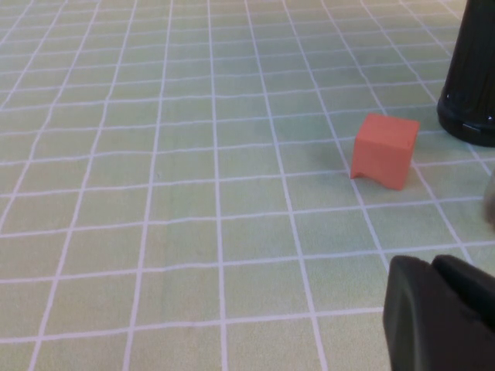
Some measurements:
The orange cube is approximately 37 mm in width.
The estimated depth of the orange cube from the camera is 305 mm.
